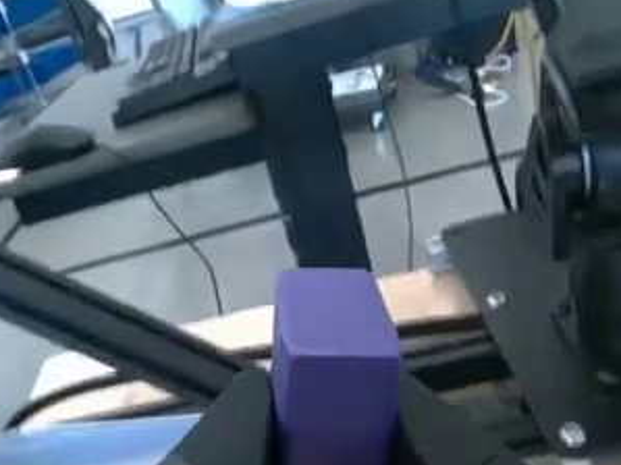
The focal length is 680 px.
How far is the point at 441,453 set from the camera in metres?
0.076

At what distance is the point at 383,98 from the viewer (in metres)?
3.555

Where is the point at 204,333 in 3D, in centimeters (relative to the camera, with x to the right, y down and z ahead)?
(-7.2, 6.7, 44.6)

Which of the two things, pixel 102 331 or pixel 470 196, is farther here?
pixel 470 196

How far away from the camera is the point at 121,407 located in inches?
14.90

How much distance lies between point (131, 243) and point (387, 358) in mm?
2779

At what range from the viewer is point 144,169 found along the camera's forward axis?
0.706 meters

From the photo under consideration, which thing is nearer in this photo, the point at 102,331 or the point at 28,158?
the point at 102,331

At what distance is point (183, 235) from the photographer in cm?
269.7

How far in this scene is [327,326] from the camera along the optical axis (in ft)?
0.288

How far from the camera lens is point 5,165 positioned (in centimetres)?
72.3

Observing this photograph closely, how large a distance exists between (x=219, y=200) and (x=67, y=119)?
209.2 cm

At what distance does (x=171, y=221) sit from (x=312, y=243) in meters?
2.161

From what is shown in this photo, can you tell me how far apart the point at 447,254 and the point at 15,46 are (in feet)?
12.316

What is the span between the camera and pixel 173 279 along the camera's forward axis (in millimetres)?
2379

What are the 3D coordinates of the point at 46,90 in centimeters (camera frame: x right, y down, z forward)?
(-146.7, -78.7, 369.6)

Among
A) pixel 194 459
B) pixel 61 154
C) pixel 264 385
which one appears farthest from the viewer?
pixel 61 154

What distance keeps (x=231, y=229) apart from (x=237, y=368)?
2379 millimetres

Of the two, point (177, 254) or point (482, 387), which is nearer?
point (482, 387)

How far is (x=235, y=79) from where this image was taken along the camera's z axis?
709mm

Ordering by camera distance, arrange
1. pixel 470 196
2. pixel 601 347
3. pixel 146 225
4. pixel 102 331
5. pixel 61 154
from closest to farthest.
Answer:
1. pixel 102 331
2. pixel 601 347
3. pixel 61 154
4. pixel 470 196
5. pixel 146 225

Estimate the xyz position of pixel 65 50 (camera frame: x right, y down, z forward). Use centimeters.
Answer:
(-135.4, -99.7, 369.1)

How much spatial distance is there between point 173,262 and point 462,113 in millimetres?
1467
